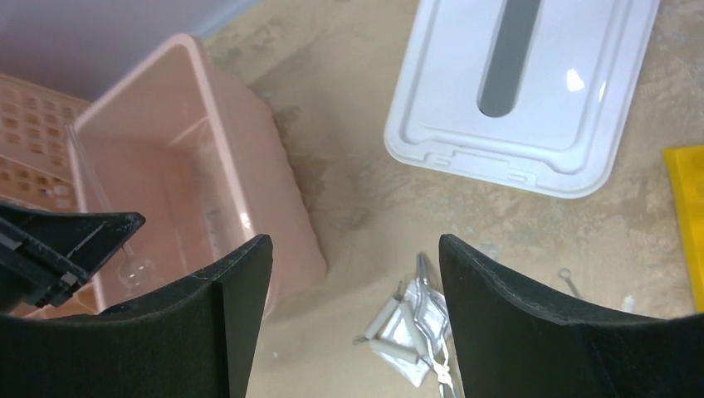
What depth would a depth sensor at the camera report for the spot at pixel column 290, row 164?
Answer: 18.1 inches
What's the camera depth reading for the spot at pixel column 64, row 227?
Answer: 11.7 inches
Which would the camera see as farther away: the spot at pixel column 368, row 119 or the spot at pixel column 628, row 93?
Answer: The spot at pixel column 368, row 119
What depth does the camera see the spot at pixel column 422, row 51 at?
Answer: 15.2 inches
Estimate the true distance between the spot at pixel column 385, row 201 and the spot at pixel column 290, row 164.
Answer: 5.4 inches
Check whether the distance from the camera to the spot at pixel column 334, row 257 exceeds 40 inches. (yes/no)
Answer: No
